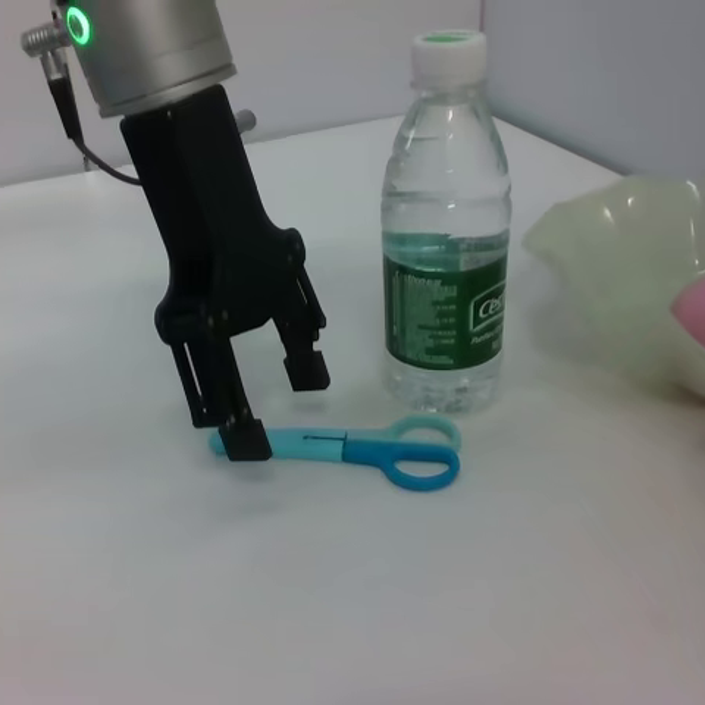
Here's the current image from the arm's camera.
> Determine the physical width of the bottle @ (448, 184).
5.8 cm
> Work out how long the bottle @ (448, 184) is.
18.1 cm
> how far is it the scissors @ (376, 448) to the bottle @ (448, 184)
12.8 cm
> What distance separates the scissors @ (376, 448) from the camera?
42.5 cm
